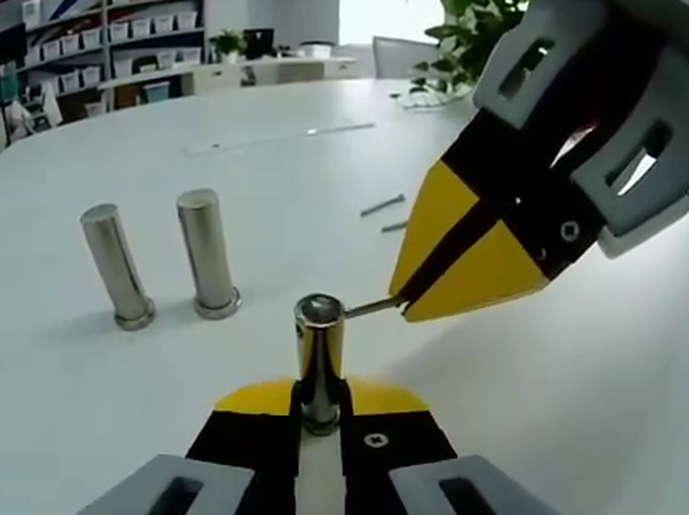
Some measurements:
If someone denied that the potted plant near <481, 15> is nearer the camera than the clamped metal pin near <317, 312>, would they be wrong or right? right
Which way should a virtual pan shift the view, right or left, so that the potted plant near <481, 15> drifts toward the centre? right
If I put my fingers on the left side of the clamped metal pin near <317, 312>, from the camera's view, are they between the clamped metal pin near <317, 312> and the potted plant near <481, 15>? no
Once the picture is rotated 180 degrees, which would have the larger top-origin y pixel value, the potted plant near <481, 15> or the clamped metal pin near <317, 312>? the potted plant
